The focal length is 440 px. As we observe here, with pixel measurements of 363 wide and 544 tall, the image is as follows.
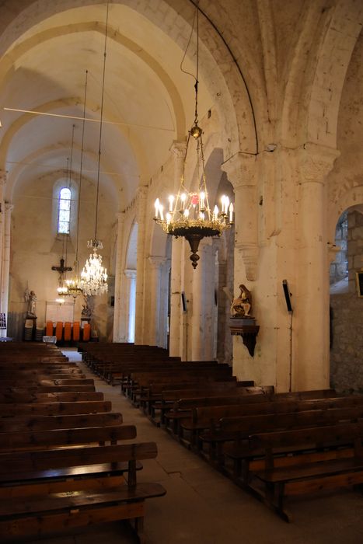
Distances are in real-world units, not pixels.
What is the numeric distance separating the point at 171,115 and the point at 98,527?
12358 mm

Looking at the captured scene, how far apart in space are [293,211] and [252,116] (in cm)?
210

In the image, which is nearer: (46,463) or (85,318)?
(46,463)

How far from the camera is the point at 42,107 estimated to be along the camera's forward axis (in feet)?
57.2

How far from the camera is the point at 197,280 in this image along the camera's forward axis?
12352 millimetres

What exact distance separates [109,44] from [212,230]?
30.1 feet

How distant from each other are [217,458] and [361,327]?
22.6ft

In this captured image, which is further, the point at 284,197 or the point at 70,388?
the point at 284,197

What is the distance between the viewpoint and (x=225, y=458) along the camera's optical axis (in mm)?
5070

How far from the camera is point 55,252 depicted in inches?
1053

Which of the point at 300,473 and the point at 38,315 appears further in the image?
the point at 38,315

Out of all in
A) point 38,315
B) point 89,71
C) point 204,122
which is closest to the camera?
point 204,122

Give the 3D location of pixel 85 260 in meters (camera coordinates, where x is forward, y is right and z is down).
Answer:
(26.98, -5.97, -0.70)

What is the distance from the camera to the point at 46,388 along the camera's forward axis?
19.3 ft

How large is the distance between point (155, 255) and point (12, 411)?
499 inches

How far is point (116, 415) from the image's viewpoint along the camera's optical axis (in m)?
4.36

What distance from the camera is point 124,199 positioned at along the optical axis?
74.2ft

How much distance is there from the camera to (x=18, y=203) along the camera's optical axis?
26.1 m

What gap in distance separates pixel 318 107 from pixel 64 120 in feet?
47.7

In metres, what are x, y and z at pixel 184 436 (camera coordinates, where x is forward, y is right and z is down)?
(6.09, 0.04, 2.30)

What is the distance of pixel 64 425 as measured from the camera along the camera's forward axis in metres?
4.24

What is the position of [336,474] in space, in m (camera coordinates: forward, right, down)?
(3.96, 1.42, 1.84)

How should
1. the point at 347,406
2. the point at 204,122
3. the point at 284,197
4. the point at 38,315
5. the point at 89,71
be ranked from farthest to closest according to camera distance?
the point at 38,315 > the point at 89,71 > the point at 204,122 > the point at 284,197 > the point at 347,406
